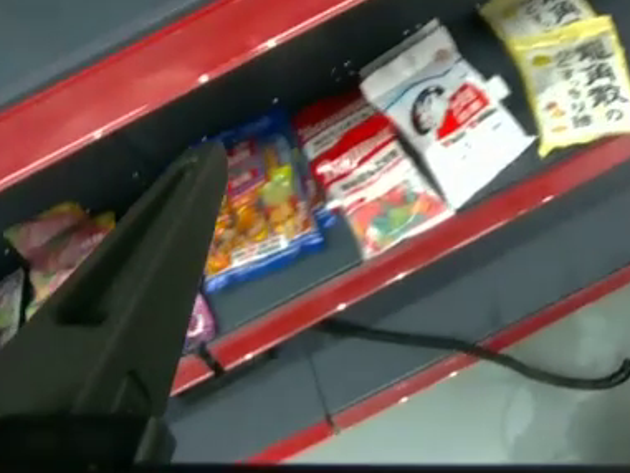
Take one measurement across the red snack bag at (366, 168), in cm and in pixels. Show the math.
Real size ≈ 11.3 cm
Edges: (327, 193), (402, 147)
Size in the image = √((402 − 327)² + (193 − 147)²) = 88 px
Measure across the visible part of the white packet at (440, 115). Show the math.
Real size ≈ 12.7 cm
Edges: (408, 141), (484, 81)
Size in the image = √((484 − 408)² + (141 − 81)²) = 97 px
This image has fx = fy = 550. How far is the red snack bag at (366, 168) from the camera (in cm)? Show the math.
Depth = focal length × real size ÷ size in the image = 550 × 11.3 ÷ 88 = 70.6 cm
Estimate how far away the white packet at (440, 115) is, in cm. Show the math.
Depth = focal length × real size ÷ size in the image = 550 × 12.7 ÷ 97 = 72.0 cm
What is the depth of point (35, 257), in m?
0.823
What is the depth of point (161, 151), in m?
0.800
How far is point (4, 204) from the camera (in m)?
0.773
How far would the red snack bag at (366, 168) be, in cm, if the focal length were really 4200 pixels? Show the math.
Depth = focal length × real size ÷ size in the image = 4200 × 11.3 ÷ 88 = 539.3 cm
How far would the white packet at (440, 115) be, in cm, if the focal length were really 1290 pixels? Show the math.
Depth = focal length × real size ÷ size in the image = 1290 × 12.7 ÷ 97 = 168.9 cm
